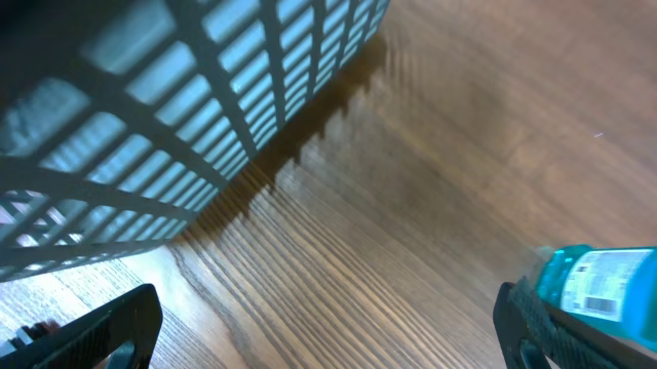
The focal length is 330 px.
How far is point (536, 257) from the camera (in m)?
0.322
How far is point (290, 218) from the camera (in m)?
0.322
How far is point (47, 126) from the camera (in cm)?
9.7
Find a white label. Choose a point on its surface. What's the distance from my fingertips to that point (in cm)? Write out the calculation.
Where the fingertips would meet: pixel (325, 303), depth ≈ 9.5 cm
White label: pixel (603, 271), depth ≈ 25.0 cm
Forward = object depth − fingertip depth = 25.0 − 9.5 = 15.5 cm
Right of the fingertips ≈ 20.9 cm
Down from the fingertips ≈ 3.1 cm
Straight-line distance = √(forward² + right² + down²) = √(15.5² + 20.9² + 3.1²) = 26.2 cm
